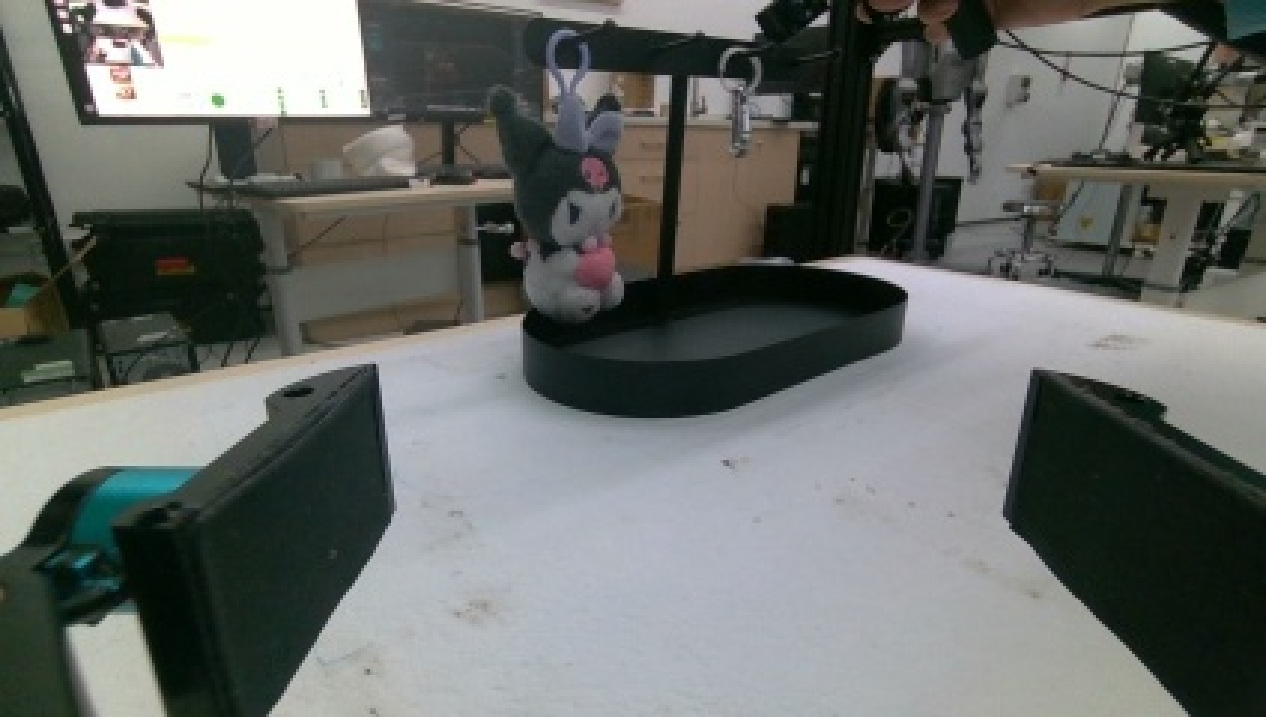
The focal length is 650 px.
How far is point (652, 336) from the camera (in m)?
0.45
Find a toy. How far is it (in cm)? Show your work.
Pixel: (568, 201)
Edges: (514, 184), (617, 169)
Size in pixels = sqrt((617 - 514)^2 + (184 - 169)^2) = 104 px
Real size ≈ 5.9 cm
Depth = focal length * real size / size in pixels = 650 * 5.9 / 104 = 36.9 cm
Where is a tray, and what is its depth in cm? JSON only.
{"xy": [715, 336], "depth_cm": 45.8}
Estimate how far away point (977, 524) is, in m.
0.24
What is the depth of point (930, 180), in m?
3.39
